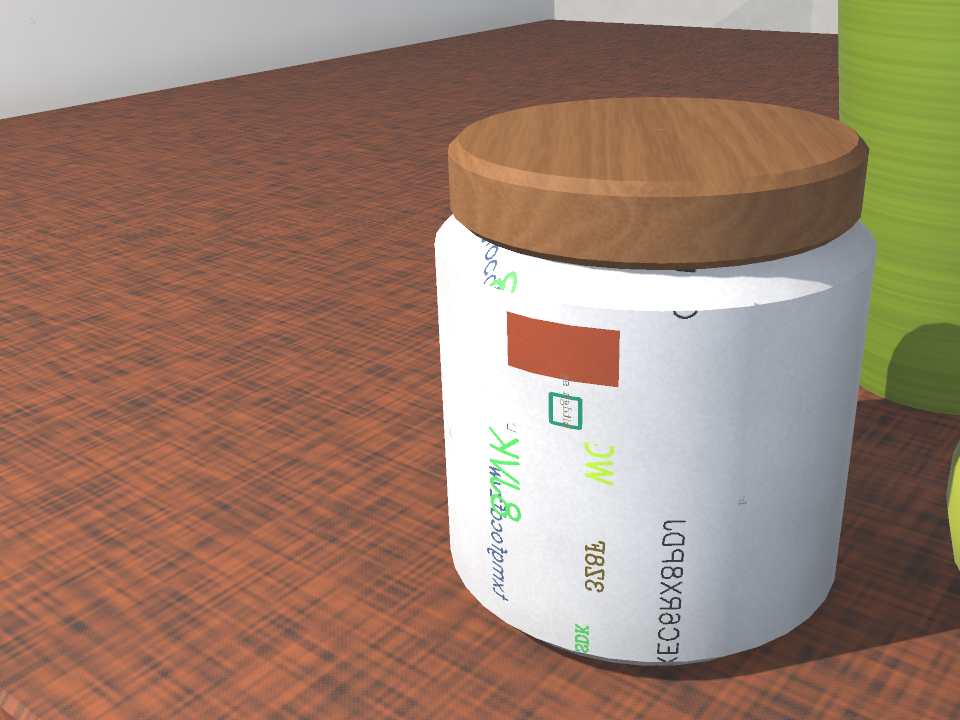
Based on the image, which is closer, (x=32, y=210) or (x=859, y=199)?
(x=859, y=199)

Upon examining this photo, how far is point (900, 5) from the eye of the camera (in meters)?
0.259

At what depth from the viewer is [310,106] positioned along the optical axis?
0.780m

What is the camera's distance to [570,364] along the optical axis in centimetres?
17.7

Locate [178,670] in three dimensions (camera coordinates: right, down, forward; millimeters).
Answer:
(-61, 62, 209)

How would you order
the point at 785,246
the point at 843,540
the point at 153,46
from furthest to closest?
the point at 153,46
the point at 843,540
the point at 785,246

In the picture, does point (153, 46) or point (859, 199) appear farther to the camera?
point (153, 46)

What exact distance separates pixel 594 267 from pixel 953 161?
141 millimetres

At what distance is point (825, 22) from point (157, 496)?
120.39 inches

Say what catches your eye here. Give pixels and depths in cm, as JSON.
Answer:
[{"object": "jar", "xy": [652, 369], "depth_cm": 17.3}]

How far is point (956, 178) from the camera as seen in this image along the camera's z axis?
0.875 feet

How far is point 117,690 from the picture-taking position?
0.204 meters

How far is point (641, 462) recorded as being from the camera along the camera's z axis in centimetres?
18.1

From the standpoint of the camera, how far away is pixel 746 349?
173 mm

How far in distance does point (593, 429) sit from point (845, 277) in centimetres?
5.1

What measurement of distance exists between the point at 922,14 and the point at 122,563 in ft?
0.766

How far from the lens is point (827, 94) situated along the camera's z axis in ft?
2.481

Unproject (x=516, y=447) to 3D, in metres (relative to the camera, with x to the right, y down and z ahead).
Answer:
(0.007, 0.016, 0.191)
